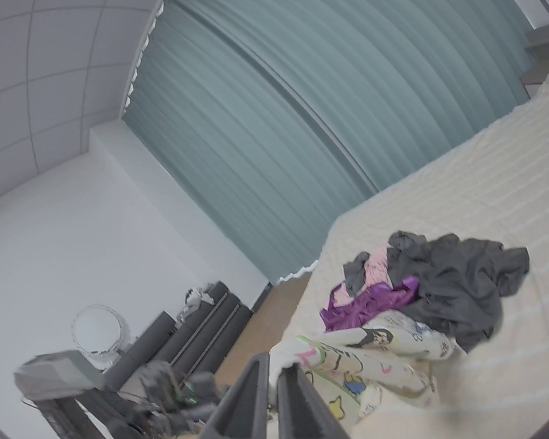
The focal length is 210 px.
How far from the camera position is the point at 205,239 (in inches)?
89.32

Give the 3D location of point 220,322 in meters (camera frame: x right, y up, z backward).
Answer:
(-0.539, -1.014, -1.919)

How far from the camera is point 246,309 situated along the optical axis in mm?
2176

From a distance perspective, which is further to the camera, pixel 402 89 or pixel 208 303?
pixel 208 303

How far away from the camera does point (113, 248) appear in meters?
1.916

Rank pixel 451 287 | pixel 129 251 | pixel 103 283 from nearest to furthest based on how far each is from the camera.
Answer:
pixel 451 287
pixel 103 283
pixel 129 251

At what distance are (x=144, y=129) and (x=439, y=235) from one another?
2.838 m

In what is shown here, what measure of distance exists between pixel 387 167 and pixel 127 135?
279.0 centimetres

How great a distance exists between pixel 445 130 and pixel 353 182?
744 millimetres

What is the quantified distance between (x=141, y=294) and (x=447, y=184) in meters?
2.552

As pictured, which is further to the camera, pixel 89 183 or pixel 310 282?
pixel 89 183

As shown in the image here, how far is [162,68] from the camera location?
5.689ft

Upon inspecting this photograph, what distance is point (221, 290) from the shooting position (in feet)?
6.952

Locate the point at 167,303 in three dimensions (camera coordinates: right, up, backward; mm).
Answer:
(-1151, -878, -2013)

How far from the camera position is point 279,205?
1980 millimetres

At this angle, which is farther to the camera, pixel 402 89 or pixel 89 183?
pixel 89 183

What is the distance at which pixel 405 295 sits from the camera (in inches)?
15.56

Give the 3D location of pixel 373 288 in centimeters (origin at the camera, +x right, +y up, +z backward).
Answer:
(26.8, -18.0, -52.6)

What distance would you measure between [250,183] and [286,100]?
31.51 inches

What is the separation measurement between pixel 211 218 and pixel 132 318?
139.2 cm

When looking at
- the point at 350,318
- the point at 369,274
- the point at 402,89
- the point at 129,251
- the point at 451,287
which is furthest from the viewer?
the point at 129,251

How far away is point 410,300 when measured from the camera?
384mm

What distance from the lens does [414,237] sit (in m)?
0.592
